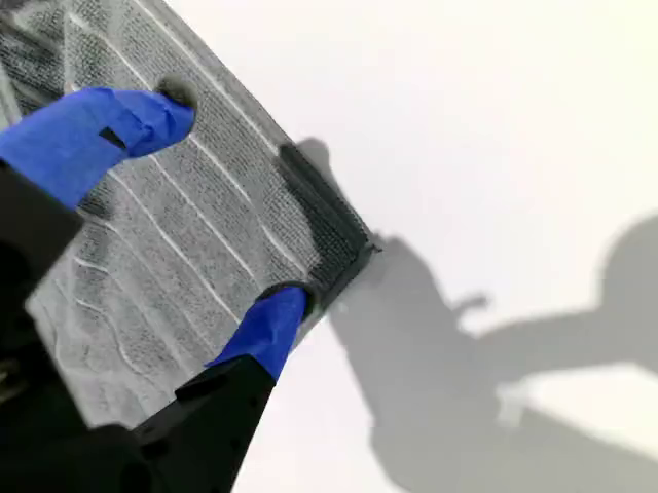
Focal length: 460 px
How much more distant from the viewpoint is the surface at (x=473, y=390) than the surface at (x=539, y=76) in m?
0.032
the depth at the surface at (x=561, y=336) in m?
0.145
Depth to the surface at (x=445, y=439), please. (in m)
0.174
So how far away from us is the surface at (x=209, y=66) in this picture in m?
0.161
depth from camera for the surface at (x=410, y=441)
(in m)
0.181
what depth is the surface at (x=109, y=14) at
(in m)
0.161
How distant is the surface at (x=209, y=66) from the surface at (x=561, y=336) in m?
0.146
